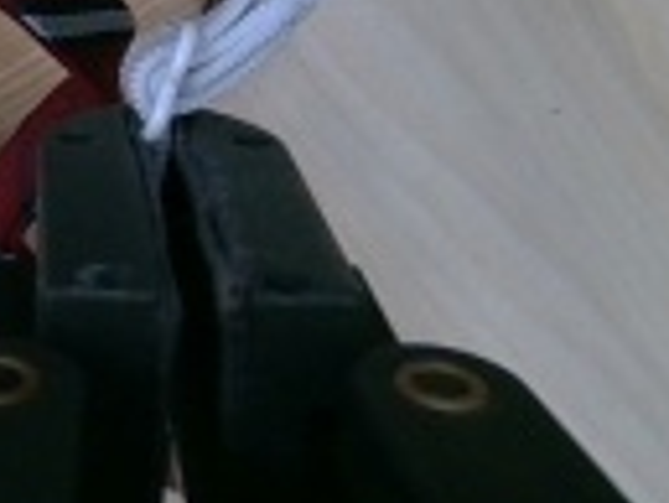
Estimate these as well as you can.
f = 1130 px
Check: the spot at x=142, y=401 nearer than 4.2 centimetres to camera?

no

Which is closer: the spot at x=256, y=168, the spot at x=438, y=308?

the spot at x=256, y=168

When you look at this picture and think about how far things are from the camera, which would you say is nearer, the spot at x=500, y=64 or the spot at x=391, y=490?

the spot at x=391, y=490

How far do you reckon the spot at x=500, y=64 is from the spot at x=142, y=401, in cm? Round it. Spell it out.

twenty-six centimetres

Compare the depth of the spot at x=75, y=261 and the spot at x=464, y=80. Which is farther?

the spot at x=464, y=80

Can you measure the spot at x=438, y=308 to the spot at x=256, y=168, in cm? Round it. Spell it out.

twenty-three centimetres

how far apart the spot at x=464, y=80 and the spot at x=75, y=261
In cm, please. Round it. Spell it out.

twenty-six centimetres

